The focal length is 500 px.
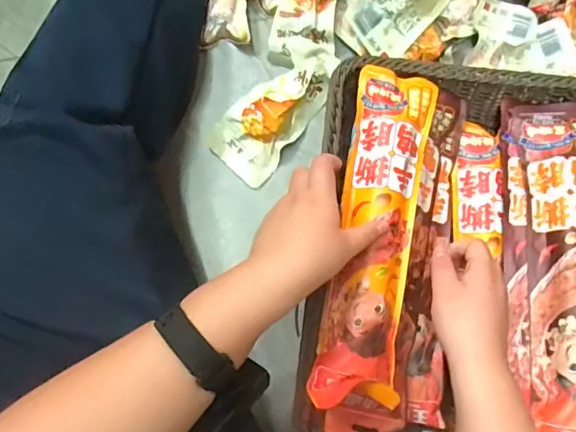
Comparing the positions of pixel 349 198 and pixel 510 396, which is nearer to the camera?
pixel 510 396

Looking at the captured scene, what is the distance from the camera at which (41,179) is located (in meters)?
0.39

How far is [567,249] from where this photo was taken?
470 mm

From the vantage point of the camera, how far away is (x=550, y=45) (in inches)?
23.05

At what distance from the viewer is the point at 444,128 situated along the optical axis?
0.52 m

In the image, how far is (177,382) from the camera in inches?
13.53

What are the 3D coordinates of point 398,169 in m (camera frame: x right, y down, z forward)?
(0.103, -0.044, 0.464)

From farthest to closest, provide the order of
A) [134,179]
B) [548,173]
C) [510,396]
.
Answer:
[548,173]
[134,179]
[510,396]

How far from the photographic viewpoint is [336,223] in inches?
16.37

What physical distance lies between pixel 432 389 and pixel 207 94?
0.40 metres

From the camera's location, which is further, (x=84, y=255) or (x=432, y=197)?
(x=432, y=197)

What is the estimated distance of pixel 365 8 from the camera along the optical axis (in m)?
0.56

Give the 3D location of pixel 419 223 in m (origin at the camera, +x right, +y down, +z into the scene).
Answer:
(0.131, 0.007, 0.500)

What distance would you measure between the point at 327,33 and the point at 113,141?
290 mm

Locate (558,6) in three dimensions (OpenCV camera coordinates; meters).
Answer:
(0.316, -0.245, 0.584)

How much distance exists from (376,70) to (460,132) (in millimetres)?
120

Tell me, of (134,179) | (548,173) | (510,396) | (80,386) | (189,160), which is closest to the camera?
(80,386)

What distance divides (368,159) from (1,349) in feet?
1.16

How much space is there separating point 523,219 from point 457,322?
0.17 metres

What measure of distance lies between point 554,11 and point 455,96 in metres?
0.18

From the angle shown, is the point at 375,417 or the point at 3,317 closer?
the point at 3,317

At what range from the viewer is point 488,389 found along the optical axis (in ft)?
1.24

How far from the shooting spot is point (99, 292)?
42.1cm
